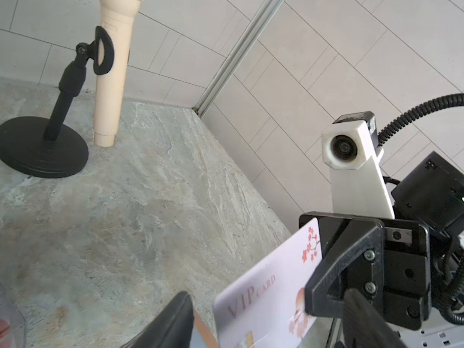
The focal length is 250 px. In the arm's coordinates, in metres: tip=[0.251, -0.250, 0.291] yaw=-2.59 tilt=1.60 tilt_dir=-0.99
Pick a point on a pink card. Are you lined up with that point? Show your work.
Pink card: pixel (270, 294)
Spot straight below the gripper: (238, 327)
Error right in the picture: about 0.013 m
Error up in the picture: about 0.017 m
Picture right, in the arm's axes = (cos(yaw), sin(yaw)) = (cos(-2.59), sin(-2.59)) = (-0.852, -0.524)
Picture up, in the arm's axes = (-sin(yaw), cos(yaw)) = (0.524, -0.852)
Move = error right * picture right + error up * picture up = 0.013 * (-0.852, -0.524) + 0.017 * (0.524, -0.852) = (-0.002, -0.021) m
Goal = tip + move = (0.251, -0.250) + (-0.002, -0.021) = (0.249, -0.271) m
Distance to move = sqrt((-0.002)^2 + (-0.021)^2) = 0.021 m
Lined up (within 0.02 m)? 0.021 >= 0.02, so no
